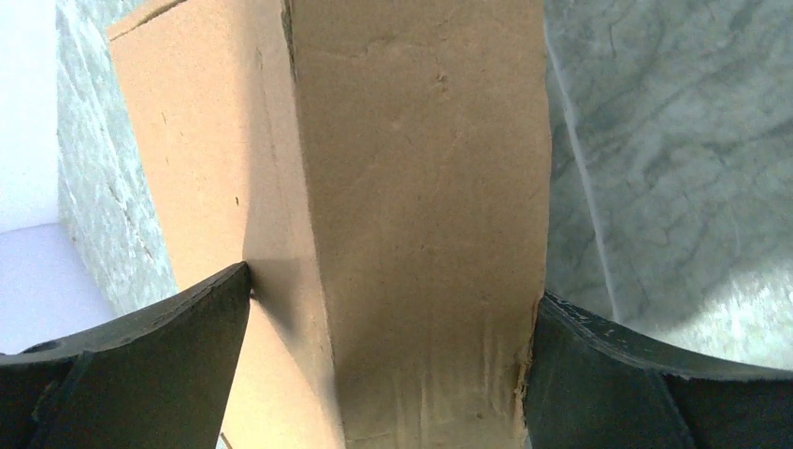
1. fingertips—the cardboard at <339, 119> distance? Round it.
Estimated at 8 cm.
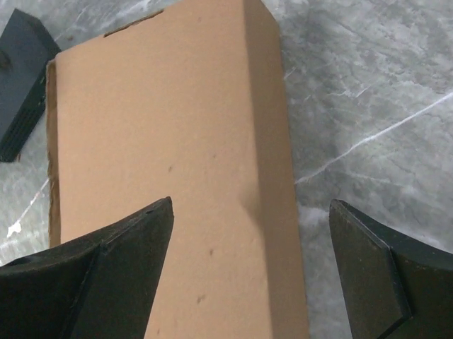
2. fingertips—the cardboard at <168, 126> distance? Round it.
Estimated at 9 cm.
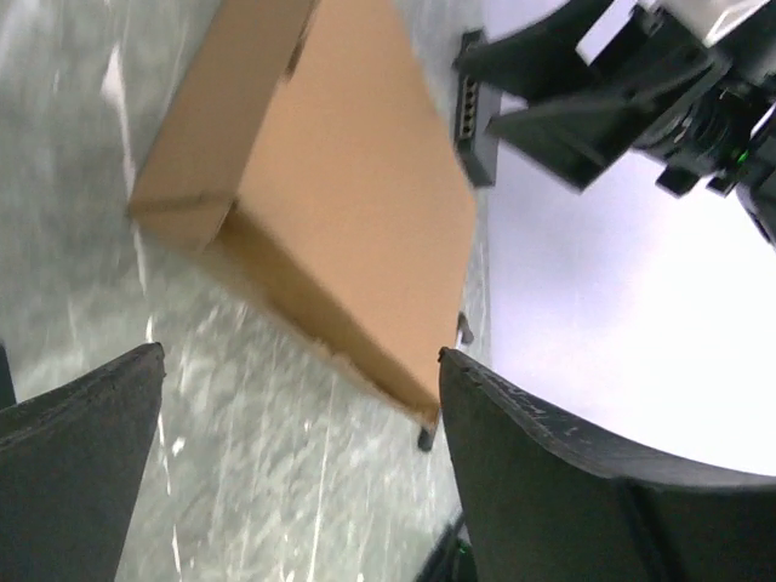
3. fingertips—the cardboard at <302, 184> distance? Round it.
Estimated at 10 cm.
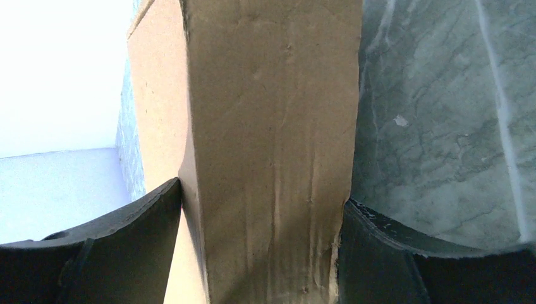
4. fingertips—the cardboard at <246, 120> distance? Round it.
Estimated at 7 cm.
